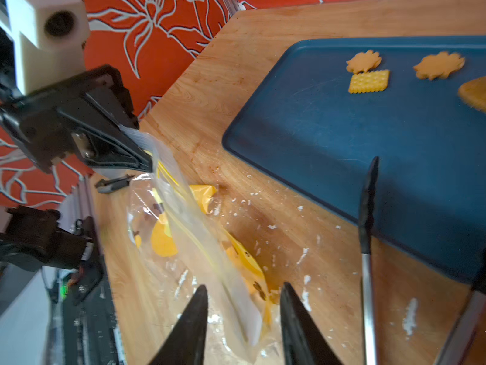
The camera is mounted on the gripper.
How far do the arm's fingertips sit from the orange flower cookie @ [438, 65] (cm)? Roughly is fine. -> 34
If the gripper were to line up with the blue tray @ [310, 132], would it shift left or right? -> right
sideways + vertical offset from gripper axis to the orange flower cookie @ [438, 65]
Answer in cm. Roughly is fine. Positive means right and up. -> [24, 9]
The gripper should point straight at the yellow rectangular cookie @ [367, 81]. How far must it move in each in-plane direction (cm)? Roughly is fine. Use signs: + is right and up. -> [18, 7]
